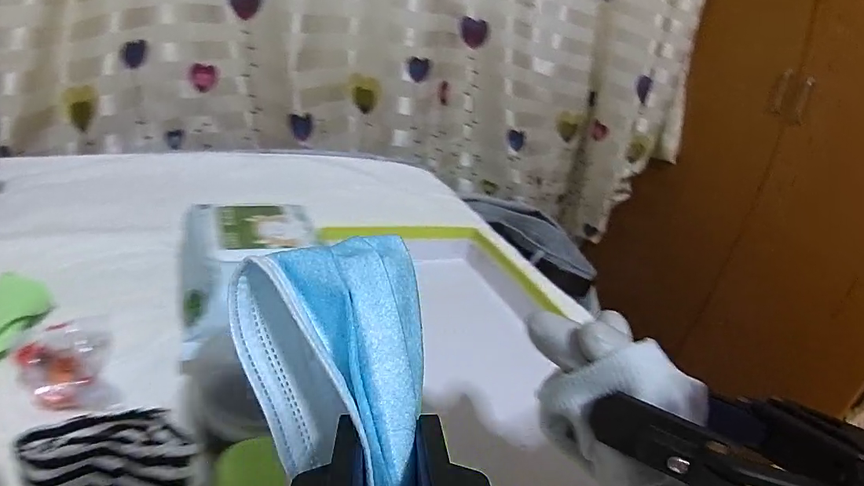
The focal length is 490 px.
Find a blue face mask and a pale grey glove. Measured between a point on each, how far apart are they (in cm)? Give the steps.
Blue face mask: at (326, 321), depth ~ 11.7 cm
Pale grey glove: at (601, 360), depth ~ 15.6 cm
Difference in the image plane ~ 9.1 cm
Depth difference = 15.6 - 11.7 = 3.9 cm
Distance = sqrt(difference in the image plane**2 + depth difference**2) = sqrt(9.1**2 + 3.9**2) = 9.9 cm
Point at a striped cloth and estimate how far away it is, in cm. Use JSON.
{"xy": [129, 466], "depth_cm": 18.3}
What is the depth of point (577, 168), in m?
1.021
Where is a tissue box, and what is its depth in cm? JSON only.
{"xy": [221, 236], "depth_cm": 27.9}
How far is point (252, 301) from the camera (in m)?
0.115
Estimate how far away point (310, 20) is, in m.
0.642
